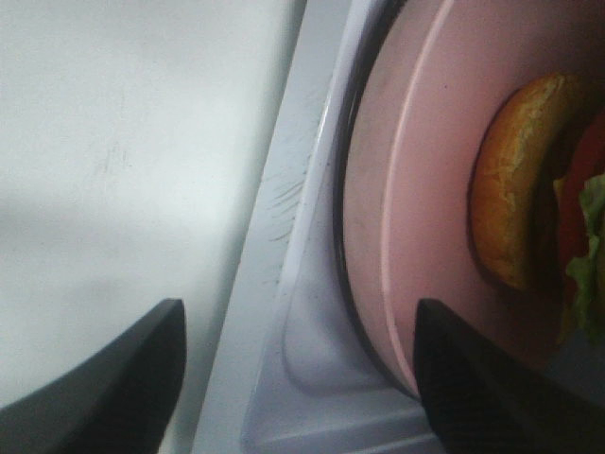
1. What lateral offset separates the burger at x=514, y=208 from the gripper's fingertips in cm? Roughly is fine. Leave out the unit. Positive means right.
9
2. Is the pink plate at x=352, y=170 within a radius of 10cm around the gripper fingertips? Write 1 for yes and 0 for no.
1
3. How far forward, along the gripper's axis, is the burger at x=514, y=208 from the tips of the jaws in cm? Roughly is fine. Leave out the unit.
8
